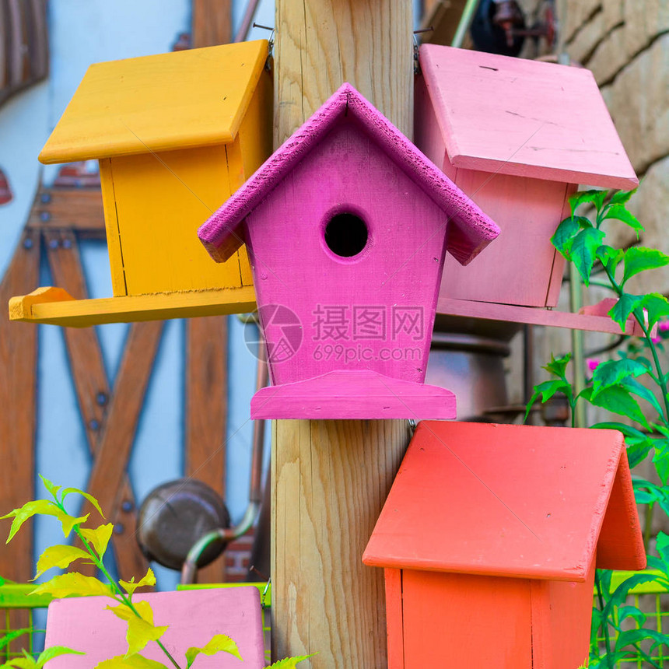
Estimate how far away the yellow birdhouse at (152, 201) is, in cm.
226.2
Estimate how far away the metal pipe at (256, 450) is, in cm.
366.1
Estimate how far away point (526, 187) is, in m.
2.292
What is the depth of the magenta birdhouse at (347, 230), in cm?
216.6
